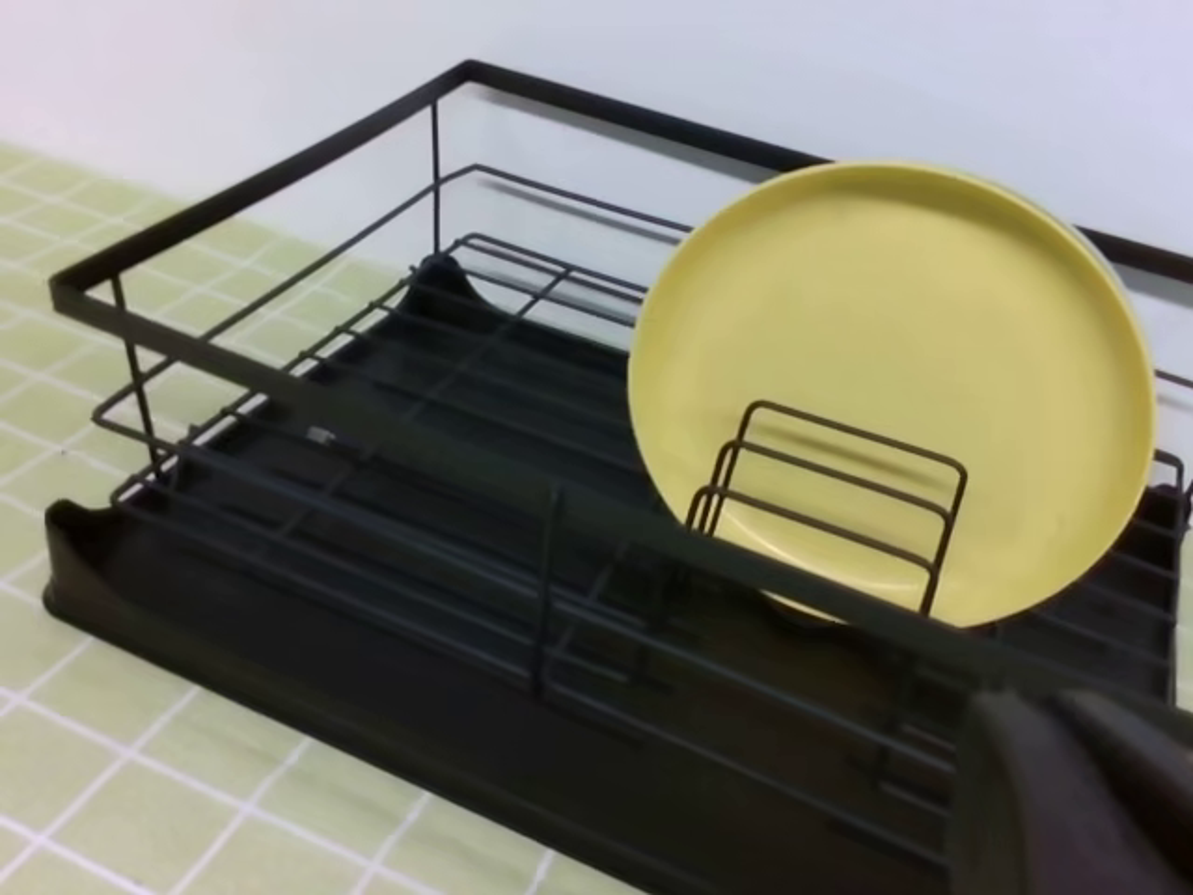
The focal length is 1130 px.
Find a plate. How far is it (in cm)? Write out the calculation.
Location: (893, 388)
Edge pixels: (654, 285), (1146, 471)
Size in the image = sqrt((1146 - 654)**2 + (471 - 285)**2) = 526 px
True size ~ 18.6 cm
Depth = focal length * true size / size in the image = 1130 * 18.6 / 526 = 40.0 cm
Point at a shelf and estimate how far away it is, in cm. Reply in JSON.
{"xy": [356, 541], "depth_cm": 47.3}
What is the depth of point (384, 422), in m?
0.349
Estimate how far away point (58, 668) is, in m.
0.413
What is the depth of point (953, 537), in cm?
44.7
